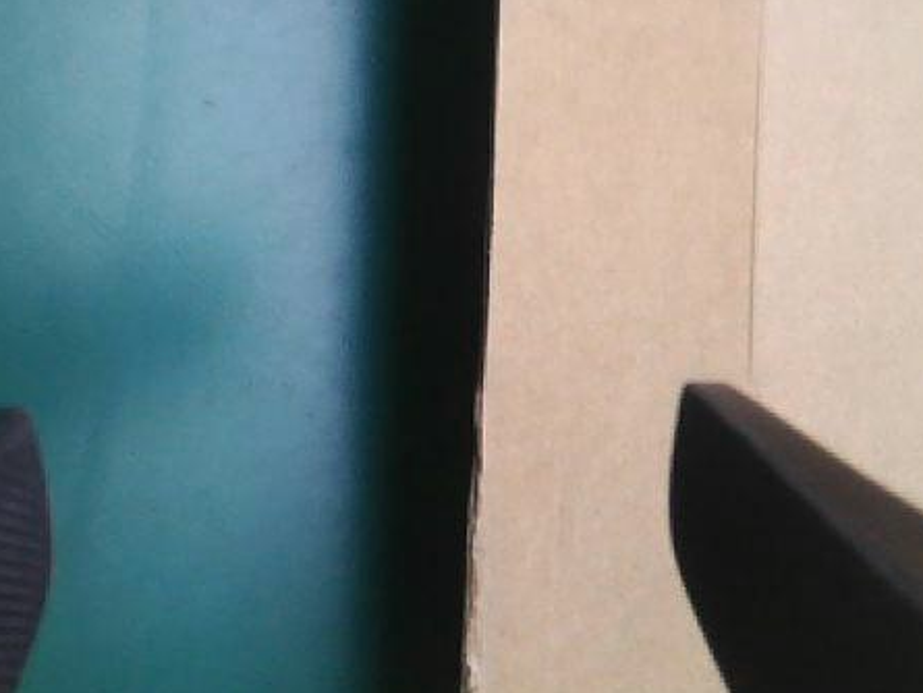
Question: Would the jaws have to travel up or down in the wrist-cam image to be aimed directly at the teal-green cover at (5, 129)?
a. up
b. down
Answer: a.

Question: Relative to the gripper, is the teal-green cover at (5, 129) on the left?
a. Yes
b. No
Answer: a.

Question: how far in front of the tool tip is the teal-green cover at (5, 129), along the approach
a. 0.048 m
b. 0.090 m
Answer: b.

